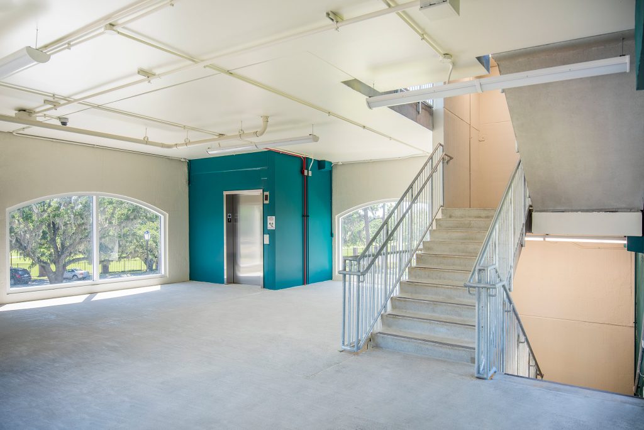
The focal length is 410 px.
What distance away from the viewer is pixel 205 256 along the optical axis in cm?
1028

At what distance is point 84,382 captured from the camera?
3.84 metres

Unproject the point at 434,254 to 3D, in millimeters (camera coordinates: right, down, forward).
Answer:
(1596, 556, 5801)

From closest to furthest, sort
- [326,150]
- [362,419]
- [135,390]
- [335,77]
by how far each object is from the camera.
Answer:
[362,419], [135,390], [335,77], [326,150]

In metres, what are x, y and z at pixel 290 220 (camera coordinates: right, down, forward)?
(-0.73, 0.13, 9.64)

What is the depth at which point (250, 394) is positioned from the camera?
3.52 m

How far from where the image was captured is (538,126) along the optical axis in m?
4.51

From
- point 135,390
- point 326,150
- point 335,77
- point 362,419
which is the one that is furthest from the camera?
point 326,150

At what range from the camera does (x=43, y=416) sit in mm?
3150

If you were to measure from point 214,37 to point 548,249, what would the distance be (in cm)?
787

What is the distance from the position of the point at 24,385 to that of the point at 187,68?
343cm

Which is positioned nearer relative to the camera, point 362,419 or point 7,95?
point 362,419

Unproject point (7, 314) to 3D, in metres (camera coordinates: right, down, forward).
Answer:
(-5.02, 1.59, 6.56)

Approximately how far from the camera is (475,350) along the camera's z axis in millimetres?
4117

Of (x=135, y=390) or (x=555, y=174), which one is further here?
(x=555, y=174)

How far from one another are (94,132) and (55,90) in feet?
4.30

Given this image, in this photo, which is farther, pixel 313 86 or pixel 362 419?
pixel 313 86

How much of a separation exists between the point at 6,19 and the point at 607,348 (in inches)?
397

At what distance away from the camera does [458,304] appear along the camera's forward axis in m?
4.81

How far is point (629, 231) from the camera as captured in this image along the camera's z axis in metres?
5.20

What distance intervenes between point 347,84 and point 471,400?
360cm

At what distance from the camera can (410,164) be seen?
32.8 feet

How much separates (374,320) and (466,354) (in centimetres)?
108
